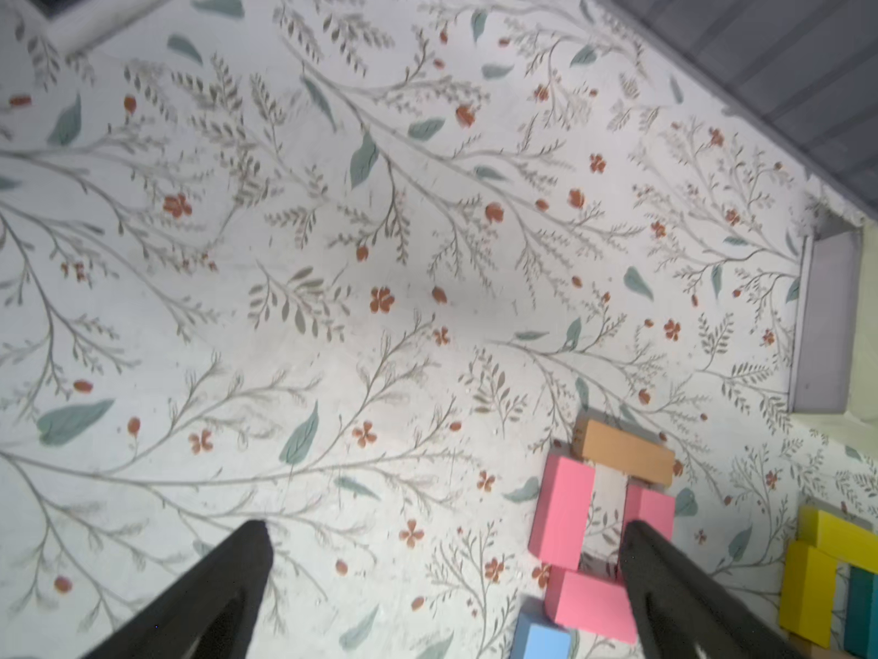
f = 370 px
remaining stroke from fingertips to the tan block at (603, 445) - 5.1 in
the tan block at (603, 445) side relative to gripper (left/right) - right
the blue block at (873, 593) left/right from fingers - right by 13.5 in
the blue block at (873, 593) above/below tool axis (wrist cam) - down by 8.7 in
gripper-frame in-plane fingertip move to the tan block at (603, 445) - right by 4.3 in and down by 3.6 in
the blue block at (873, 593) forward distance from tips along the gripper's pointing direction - 4.3 in
